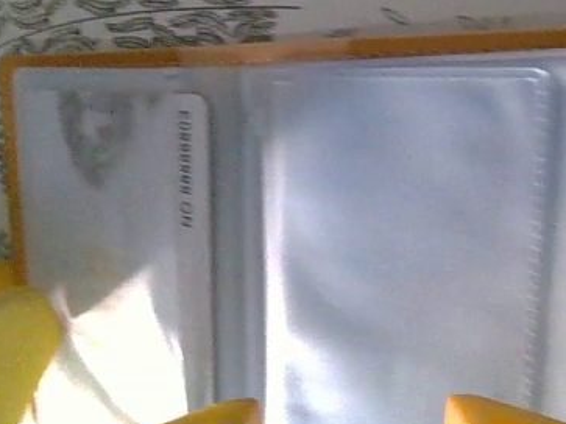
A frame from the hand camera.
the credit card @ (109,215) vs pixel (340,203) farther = the credit card @ (109,215)
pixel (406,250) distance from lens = 4in
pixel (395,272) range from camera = 4in
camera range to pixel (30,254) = 6in
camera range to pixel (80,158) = 6in
